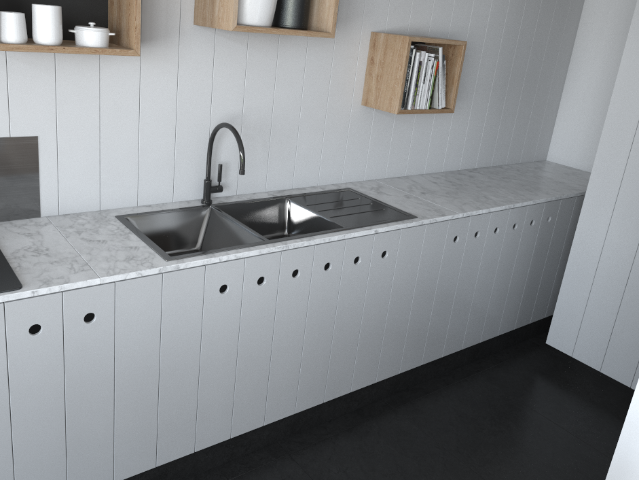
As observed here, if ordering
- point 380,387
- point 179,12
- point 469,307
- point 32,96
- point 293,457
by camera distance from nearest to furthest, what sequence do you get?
point 32,96
point 179,12
point 293,457
point 380,387
point 469,307

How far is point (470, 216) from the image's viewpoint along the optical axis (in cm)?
280

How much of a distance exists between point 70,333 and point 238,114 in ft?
3.83

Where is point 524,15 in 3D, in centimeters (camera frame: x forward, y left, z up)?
(345, -117, 129)

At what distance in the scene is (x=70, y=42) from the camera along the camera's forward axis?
1.90 meters

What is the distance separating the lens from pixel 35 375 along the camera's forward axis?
1.72 metres

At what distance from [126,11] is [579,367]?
2.90 meters

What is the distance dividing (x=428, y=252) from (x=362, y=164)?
24.6 inches

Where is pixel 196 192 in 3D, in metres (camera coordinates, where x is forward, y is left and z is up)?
(2.50, 0.52, 0.20)

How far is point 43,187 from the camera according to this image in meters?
2.09

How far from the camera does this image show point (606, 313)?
10.1ft

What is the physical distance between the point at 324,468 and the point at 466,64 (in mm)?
2194

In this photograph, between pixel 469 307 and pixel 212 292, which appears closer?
pixel 212 292

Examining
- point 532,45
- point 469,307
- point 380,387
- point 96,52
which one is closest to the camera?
point 96,52

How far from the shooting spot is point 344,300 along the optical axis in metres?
2.45

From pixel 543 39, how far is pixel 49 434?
3.36 m

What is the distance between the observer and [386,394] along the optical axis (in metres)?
2.88

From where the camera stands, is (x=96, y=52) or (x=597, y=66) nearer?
(x=96, y=52)

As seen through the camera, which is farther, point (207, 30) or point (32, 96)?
point (207, 30)

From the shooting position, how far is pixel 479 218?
2.85 meters

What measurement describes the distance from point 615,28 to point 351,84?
1.91 metres

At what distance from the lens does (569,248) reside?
352 cm

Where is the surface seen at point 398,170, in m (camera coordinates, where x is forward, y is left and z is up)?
(3.24, -0.42, 0.38)
